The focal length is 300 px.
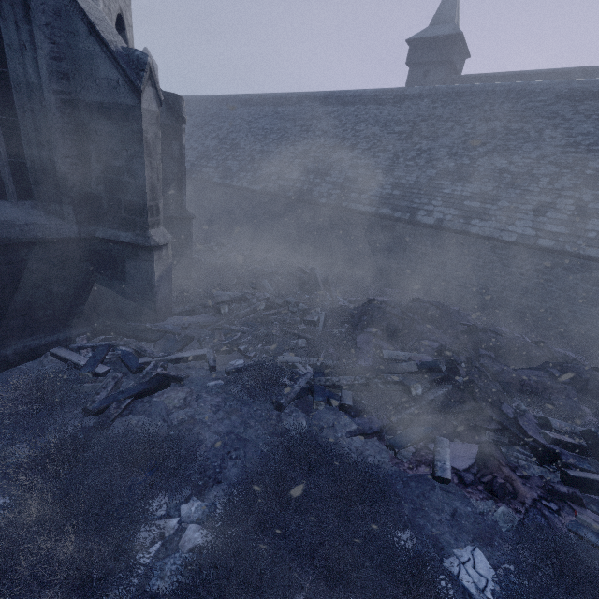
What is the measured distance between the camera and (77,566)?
265 cm

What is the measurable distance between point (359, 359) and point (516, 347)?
4.20 m

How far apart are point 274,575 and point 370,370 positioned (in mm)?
3817

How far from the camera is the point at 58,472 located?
362 centimetres

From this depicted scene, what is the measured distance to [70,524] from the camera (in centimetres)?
309

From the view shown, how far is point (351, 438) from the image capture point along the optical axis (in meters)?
5.00

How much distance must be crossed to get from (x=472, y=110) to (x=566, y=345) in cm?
1124

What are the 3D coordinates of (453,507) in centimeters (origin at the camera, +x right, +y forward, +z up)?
(209, 406, -282)

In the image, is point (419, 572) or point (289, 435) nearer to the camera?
point (419, 572)

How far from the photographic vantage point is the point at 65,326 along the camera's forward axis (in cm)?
614

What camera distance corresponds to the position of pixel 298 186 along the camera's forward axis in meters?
15.1

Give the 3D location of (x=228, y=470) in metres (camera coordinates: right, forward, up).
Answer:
(-0.98, 4.13, -2.36)

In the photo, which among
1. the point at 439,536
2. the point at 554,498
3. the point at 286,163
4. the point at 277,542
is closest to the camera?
the point at 277,542

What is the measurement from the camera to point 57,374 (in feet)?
16.5

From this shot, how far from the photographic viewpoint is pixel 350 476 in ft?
12.7

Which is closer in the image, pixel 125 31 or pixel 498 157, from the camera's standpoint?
pixel 125 31

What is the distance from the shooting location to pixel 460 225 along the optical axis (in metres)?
10.8

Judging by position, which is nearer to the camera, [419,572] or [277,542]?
[419,572]

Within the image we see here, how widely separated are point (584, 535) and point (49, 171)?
981 cm

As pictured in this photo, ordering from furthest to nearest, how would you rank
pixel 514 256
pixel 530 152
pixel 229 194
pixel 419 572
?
pixel 229 194 → pixel 530 152 → pixel 514 256 → pixel 419 572

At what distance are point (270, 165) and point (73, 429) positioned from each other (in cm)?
1592

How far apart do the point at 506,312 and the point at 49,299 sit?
42.9 ft

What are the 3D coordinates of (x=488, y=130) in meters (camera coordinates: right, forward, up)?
(8.08, 12.84, 7.24)
